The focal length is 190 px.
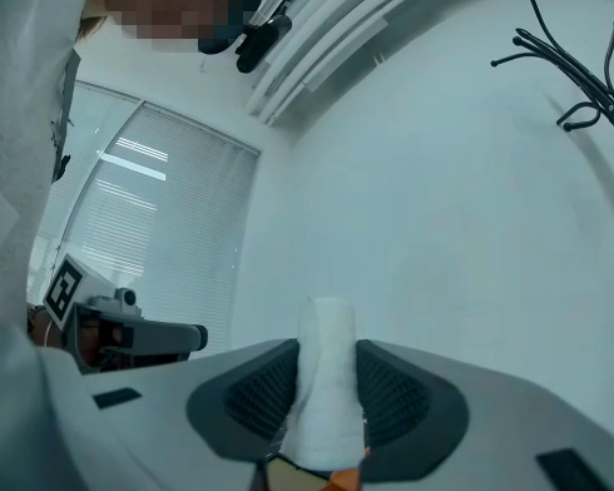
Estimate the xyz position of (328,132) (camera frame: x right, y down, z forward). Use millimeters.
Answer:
(151, -866, 1311)

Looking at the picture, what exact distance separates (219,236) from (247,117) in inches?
47.92

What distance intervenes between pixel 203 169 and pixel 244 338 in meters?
1.182

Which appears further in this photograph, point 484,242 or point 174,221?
point 174,221

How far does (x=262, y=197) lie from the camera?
1.468 meters

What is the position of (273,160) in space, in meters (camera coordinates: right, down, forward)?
(-0.310, -0.762, 1.635)

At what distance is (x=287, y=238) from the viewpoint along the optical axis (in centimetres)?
140.1

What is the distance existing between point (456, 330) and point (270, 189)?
1.507 meters

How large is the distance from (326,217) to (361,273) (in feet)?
1.407

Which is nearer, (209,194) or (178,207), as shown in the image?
(178,207)

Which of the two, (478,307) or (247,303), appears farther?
(247,303)

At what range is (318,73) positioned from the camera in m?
1.220

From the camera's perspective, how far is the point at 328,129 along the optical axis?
1321 millimetres

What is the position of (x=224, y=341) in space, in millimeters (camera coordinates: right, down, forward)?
(-513, 580, 1054)

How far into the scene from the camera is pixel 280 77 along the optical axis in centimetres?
139.2

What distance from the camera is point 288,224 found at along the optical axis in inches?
56.90

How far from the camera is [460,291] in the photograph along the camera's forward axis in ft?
1.403

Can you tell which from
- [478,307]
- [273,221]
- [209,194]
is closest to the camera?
[478,307]

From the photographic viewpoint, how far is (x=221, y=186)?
1297 millimetres

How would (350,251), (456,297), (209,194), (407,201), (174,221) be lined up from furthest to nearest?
(209,194)
(174,221)
(350,251)
(407,201)
(456,297)

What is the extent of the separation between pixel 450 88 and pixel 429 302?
2.996 feet

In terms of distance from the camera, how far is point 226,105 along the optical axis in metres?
1.489

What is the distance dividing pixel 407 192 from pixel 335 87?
1.576 m
